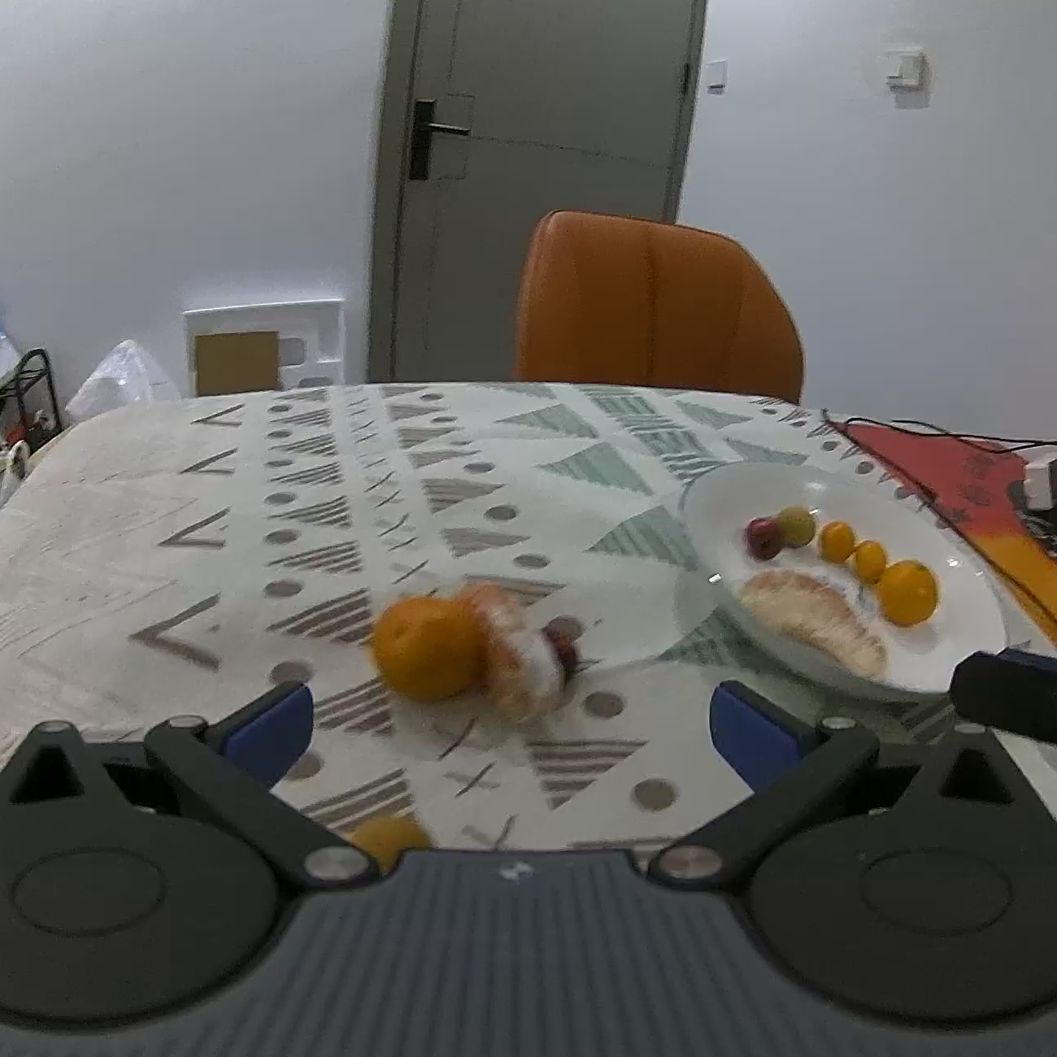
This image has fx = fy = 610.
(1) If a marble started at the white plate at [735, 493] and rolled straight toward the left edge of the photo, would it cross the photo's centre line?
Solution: Yes.
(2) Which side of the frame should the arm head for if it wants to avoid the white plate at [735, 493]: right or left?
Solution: Left.
